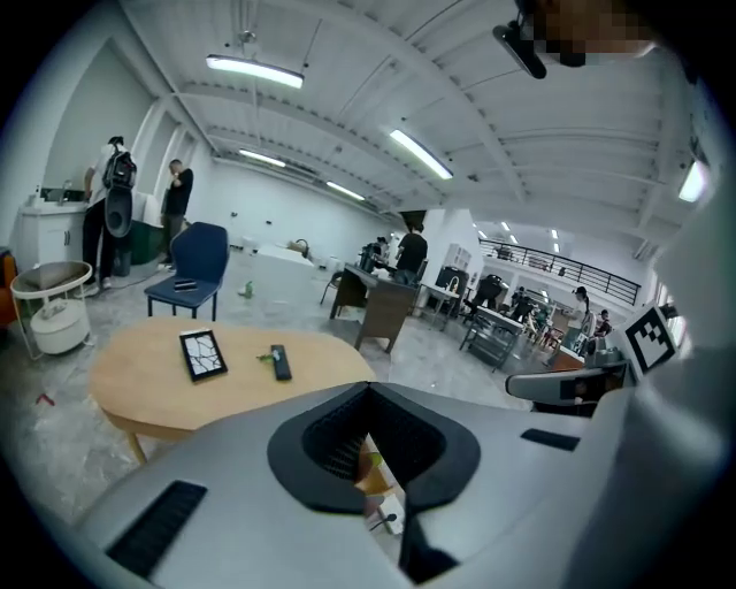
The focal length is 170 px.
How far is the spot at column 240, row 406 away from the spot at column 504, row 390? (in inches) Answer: 99.9 in
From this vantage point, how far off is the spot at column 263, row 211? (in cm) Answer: 443.3 cm
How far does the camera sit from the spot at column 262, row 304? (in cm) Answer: 197.2 cm
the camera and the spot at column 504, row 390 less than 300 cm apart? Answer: yes
